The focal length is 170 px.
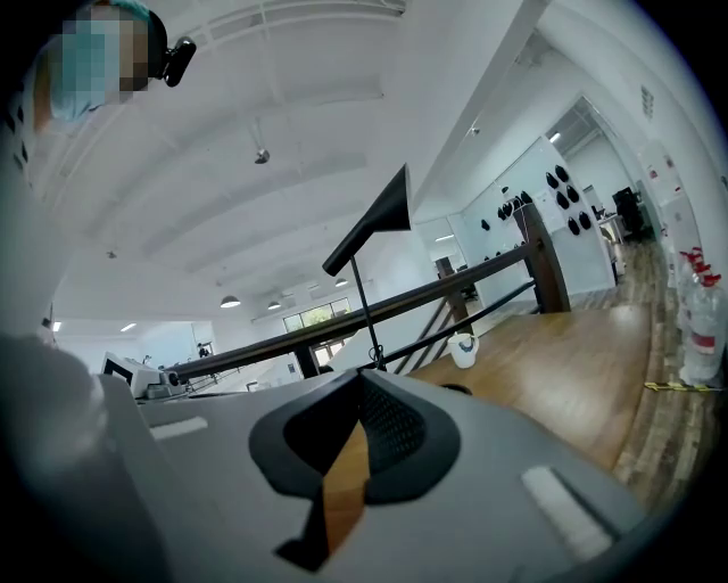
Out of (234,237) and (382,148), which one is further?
(234,237)

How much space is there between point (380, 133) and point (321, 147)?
1.017 metres

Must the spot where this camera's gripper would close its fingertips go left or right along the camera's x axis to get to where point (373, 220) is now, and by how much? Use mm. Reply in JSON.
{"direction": "right", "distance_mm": 36}

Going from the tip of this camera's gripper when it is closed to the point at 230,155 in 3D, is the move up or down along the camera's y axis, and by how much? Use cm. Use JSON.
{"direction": "up", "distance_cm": 199.8}

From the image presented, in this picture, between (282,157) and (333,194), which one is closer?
(282,157)

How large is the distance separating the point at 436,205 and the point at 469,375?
4.067 m

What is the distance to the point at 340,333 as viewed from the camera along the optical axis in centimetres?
69.3

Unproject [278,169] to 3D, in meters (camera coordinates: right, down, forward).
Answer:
(-1.430, -2.046, 2.449)

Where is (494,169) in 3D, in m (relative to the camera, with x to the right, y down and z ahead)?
(2.502, -2.224, 2.351)

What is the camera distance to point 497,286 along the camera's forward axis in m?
3.277

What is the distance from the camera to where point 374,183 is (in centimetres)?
337.7

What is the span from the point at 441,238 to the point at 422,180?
229.8 cm

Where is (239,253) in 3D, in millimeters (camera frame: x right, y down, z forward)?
(-3391, -953, 4162)

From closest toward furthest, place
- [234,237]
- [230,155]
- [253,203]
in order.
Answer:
[230,155], [253,203], [234,237]

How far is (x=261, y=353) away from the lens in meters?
0.641

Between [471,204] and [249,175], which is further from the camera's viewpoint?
[471,204]

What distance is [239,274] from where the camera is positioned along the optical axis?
4.984 m

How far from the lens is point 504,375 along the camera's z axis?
35.0cm

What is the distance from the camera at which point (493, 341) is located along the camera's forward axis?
0.571 meters

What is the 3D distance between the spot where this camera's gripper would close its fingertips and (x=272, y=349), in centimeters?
68.1

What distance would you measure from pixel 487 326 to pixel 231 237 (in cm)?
576.0

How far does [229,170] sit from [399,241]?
3.637 m

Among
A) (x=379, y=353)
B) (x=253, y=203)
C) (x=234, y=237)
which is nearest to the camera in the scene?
(x=379, y=353)

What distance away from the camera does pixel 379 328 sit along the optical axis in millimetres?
2116

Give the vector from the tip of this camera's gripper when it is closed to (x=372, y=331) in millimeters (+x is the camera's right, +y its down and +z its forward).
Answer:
(35, 56, 303)

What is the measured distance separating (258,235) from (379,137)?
352.3 centimetres

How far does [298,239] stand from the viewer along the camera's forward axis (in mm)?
4779
